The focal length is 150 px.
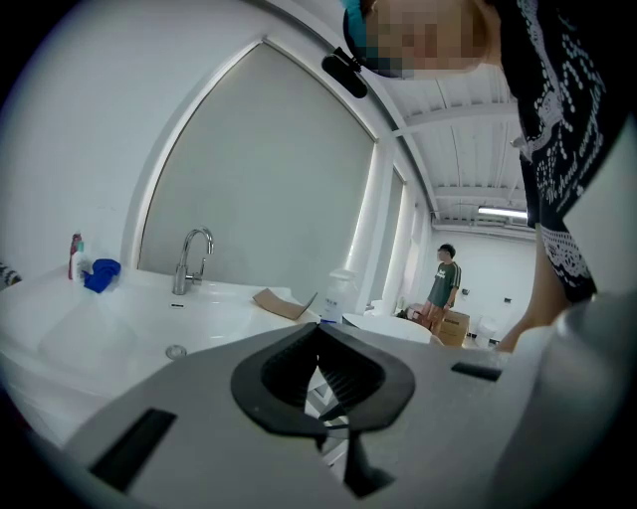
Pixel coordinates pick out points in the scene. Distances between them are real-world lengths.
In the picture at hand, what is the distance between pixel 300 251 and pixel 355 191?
86.3cm

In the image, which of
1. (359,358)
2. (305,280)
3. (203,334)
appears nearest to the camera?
(359,358)

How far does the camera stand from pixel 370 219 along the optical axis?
1442mm

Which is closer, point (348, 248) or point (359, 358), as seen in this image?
point (359, 358)

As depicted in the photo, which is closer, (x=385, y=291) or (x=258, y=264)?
(x=258, y=264)

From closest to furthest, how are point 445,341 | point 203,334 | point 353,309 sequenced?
point 203,334
point 353,309
point 445,341

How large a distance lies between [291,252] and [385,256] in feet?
5.08

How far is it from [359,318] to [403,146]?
2339 millimetres

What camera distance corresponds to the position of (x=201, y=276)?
0.47m

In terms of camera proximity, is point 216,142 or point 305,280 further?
point 305,280

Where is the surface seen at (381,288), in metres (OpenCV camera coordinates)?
(0.972, 0.558, 2.132)

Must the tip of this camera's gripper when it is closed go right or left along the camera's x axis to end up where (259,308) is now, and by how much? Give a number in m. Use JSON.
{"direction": "left", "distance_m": 0.247}

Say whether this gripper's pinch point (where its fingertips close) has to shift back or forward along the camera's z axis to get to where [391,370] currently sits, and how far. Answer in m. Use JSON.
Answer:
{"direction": "back", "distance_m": 0.063}

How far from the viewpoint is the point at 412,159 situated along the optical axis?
1.90 metres

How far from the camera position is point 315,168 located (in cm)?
103.9

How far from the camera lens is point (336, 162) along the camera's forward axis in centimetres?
118.0

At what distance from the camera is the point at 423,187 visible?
2.44 m

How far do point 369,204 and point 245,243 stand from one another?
4.134 ft

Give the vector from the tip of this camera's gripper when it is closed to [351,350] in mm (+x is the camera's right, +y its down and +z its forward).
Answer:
(9, -3, -43)

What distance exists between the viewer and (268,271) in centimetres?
92.1

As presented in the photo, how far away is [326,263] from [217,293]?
2.978 ft

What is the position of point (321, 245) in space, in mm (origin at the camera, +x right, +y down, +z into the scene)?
(33, -60, 1213)

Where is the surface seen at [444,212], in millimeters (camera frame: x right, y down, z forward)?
(3130, -996, 2965)

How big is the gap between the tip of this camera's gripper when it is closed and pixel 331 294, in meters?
0.33

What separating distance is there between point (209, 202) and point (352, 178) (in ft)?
4.07

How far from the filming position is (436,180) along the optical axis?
88.68 inches

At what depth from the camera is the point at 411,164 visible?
1.94 metres
